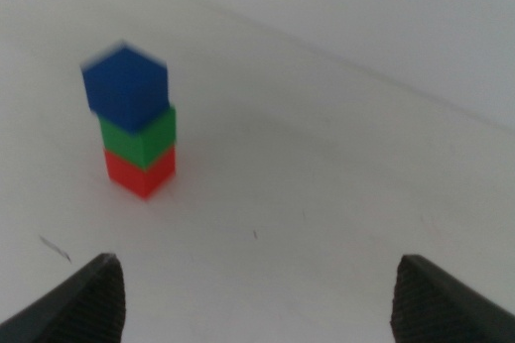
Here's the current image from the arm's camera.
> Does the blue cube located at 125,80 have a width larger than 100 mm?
No.
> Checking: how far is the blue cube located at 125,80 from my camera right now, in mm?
Depth: 368 mm.
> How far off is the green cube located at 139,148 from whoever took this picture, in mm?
409 mm or so.
